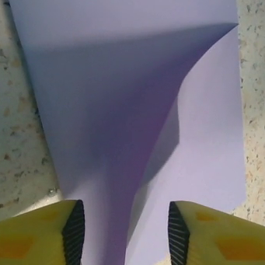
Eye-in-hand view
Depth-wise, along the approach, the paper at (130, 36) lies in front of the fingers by 0.041m.
